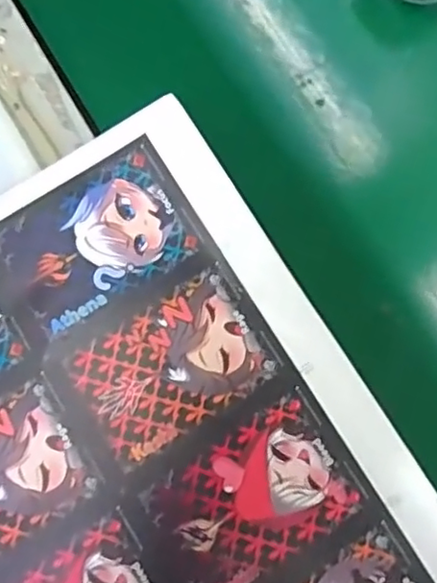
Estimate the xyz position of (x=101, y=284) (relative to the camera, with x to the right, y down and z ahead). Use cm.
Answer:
(-5.3, -0.3, 27.3)

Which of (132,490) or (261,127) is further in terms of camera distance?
(261,127)

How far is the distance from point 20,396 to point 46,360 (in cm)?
1.9

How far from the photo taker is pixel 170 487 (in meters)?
0.262

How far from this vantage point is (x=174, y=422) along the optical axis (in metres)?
0.266

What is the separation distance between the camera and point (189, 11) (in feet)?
1.056

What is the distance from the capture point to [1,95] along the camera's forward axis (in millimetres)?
288

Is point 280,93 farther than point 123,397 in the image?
Yes

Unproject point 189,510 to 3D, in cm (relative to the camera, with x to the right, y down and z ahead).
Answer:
(-1.2, 9.2, 26.0)

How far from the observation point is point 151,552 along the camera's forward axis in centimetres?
25.9

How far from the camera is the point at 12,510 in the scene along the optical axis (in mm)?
263

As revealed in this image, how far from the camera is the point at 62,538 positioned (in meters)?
0.260

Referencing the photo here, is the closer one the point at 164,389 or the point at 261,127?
the point at 164,389

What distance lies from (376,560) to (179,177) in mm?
189

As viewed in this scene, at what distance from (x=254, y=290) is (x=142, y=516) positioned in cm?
10.7

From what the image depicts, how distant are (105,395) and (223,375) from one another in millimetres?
53

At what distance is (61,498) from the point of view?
26.2 cm

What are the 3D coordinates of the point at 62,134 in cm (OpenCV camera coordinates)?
(-7.7, -7.8, 29.1)

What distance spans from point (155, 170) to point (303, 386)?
12.0 centimetres

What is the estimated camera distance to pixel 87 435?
26.5 centimetres
